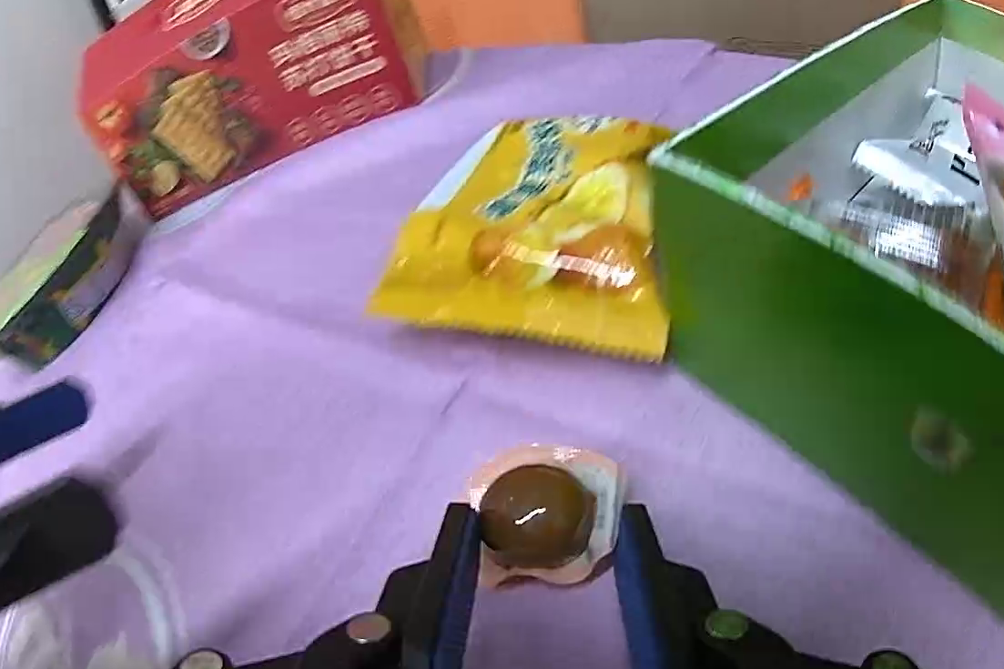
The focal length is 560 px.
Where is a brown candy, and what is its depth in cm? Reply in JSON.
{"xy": [534, 511], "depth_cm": 11.9}
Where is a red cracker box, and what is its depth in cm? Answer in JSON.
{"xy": [292, 39], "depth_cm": 26.5}
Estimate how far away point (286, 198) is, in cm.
28.1
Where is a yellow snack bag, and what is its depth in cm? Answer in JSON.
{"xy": [534, 236], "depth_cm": 15.5}
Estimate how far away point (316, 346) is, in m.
0.198
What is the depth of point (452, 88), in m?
0.314
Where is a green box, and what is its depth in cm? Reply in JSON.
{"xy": [934, 417], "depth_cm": 7.9}
